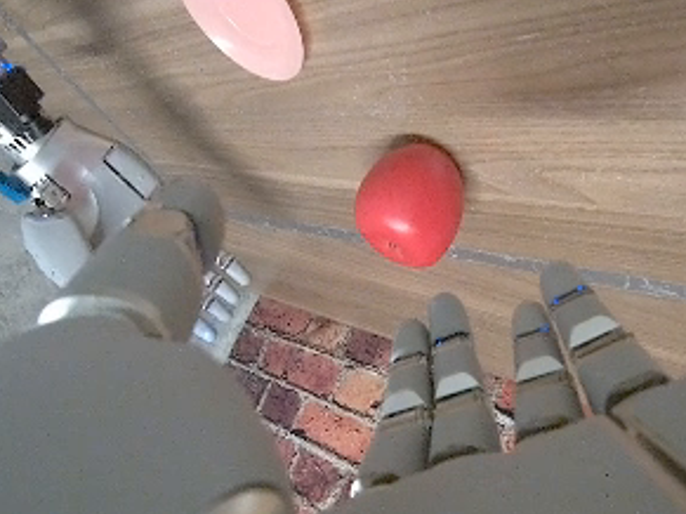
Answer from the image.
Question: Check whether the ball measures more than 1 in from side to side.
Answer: Yes.

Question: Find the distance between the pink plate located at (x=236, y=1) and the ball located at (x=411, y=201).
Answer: 6.4 in.

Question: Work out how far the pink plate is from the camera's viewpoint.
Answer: 13.2 in.

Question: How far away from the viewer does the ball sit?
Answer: 13.5 in.

